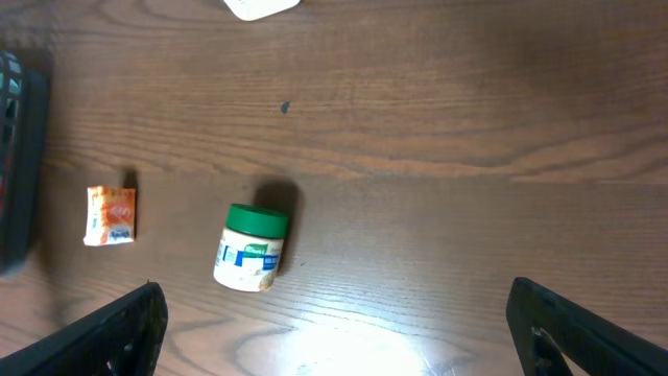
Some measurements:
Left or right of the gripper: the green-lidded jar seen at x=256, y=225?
Left, I think.
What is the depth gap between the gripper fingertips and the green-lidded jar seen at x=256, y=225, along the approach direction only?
I'd say 23.0 centimetres.
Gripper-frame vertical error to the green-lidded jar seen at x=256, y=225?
Go 11.0 centimetres down.
